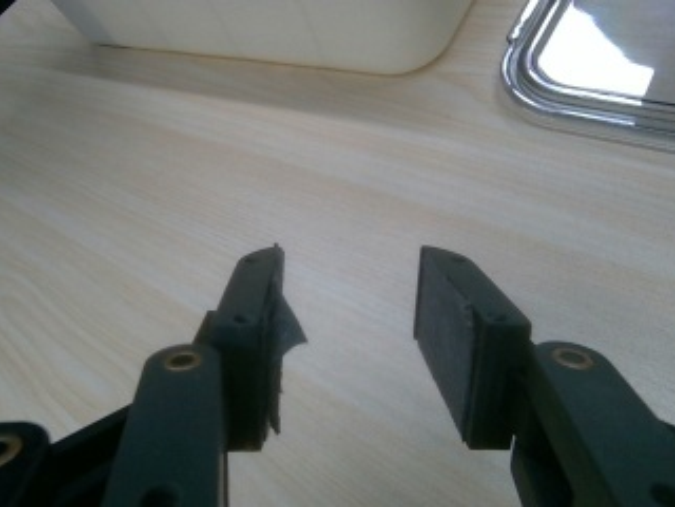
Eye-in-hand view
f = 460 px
Which one's nearer, the surface at (549, 53) or the pale wooden table at (74, 212)?
Options: the pale wooden table at (74, 212) | the surface at (549, 53)
the surface at (549, 53)
is the surface at (627, 248) further away than 20 cm from cam
Options: Yes | No
No
How far does the surface at (287, 144) sit from the pale wooden table at (74, 212)?
Options: 1.8 cm | 6.5 cm | 12.4 cm | 3.4 cm
12.4 cm
Say whether the surface at (287, 144) is located less than 9.2 cm from the camera that shot this.
Options: Yes | No
No
Of the two, the surface at (306, 64) and the surface at (543, 313), which one is farther back?
Options: the surface at (306, 64) | the surface at (543, 313)
the surface at (306, 64)
Depth of the surface at (661, 30) from the viewer?
Options: 19.3 cm | 9.9 cm
19.3 cm
Depth of the surface at (209, 307) from the viewer?
Options: 29.8 cm | 18.9 cm
18.9 cm
